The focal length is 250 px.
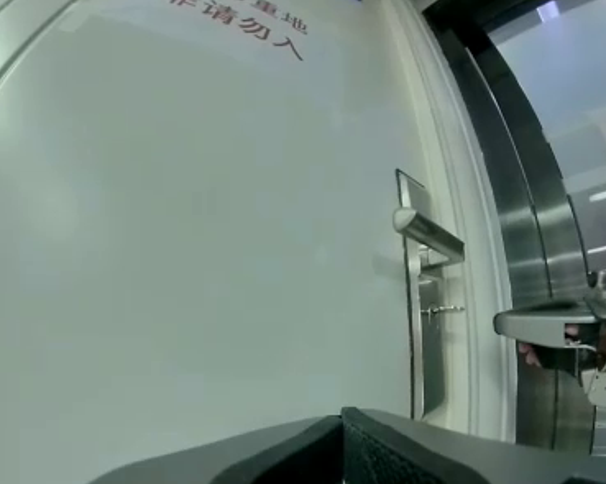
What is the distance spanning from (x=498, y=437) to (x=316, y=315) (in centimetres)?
36.4

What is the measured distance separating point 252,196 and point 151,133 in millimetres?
91

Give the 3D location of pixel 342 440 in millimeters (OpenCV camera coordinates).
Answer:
(14, 82, 80)

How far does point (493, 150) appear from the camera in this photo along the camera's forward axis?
2.037 ft

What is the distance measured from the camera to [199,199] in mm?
180

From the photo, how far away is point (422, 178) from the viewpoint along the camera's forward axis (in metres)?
0.379

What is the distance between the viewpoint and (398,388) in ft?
0.724

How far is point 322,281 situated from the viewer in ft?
0.702

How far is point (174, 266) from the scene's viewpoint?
157 mm

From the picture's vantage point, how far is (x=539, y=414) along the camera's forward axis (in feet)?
1.072

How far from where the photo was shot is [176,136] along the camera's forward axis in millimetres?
185

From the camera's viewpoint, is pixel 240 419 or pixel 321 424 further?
pixel 240 419

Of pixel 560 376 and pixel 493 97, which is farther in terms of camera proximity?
pixel 493 97

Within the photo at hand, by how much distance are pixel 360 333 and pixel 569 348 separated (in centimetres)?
20.8

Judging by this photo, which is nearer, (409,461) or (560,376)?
(409,461)

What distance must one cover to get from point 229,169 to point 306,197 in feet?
0.237

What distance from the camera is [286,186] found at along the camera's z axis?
226 millimetres

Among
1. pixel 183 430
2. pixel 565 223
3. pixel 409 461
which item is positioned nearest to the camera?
pixel 409 461

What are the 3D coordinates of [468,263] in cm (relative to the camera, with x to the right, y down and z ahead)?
(24.7, 2.4, 32.0)

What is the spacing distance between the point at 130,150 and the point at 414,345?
32.6cm

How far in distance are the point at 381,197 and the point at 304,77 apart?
17.8cm

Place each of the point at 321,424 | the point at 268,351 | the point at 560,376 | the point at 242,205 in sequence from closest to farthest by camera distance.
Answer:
the point at 321,424 < the point at 268,351 < the point at 242,205 < the point at 560,376

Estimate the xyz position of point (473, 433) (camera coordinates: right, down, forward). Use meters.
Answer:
(0.231, 0.257, 0.221)
